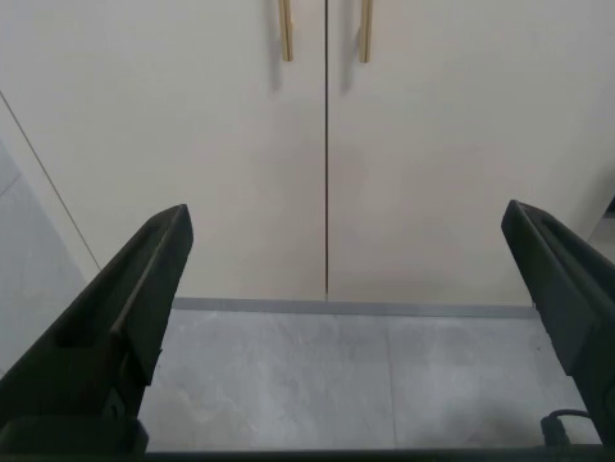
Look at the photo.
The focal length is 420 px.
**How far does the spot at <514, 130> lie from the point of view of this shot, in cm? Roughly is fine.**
48cm

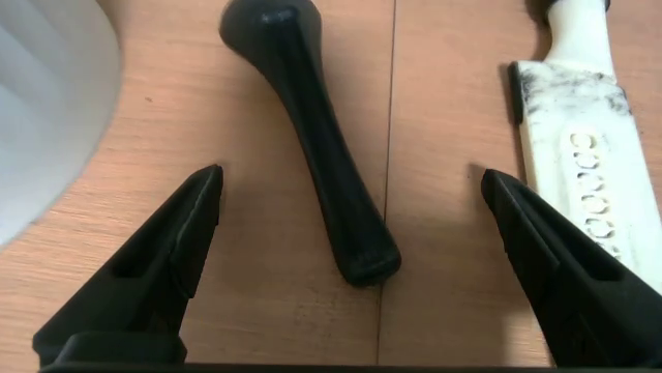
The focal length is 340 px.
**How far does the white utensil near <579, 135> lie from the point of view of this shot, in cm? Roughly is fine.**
14cm

